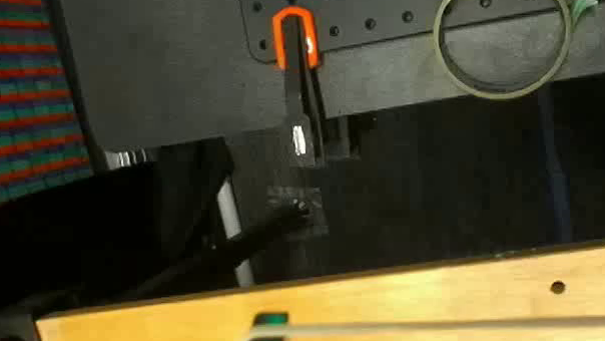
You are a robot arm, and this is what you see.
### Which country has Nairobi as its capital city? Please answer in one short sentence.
Nairobi is the capital city of Kenya.

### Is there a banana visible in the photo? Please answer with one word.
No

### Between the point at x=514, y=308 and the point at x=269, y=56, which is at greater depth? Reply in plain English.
It would be the point at x=269, y=56.

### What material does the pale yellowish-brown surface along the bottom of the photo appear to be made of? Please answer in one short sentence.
It appears to be made of wood.

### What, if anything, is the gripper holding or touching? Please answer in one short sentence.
No gripper fingers can be clearly identified in the photo, so nothing can be seen being held.

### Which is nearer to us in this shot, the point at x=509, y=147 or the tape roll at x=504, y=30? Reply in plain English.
The tape roll at x=504, y=30, I think.

